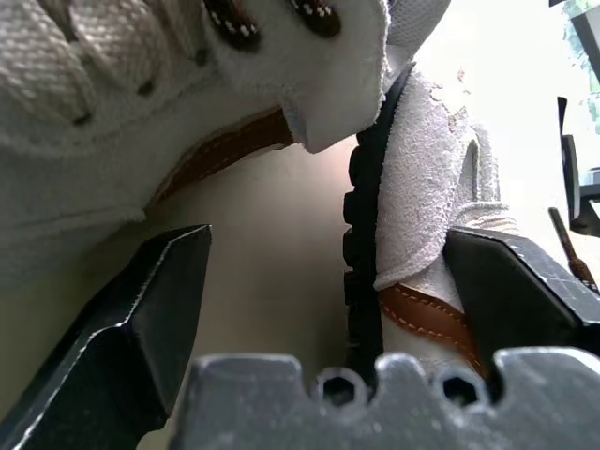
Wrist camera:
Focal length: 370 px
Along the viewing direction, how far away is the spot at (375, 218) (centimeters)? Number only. 10.2
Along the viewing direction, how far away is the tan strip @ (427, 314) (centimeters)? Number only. 9.1
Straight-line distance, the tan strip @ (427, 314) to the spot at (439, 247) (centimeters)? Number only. 1.7
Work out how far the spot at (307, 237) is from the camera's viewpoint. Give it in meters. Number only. 0.134
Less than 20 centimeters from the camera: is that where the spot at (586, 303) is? Yes
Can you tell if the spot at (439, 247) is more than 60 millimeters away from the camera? Yes
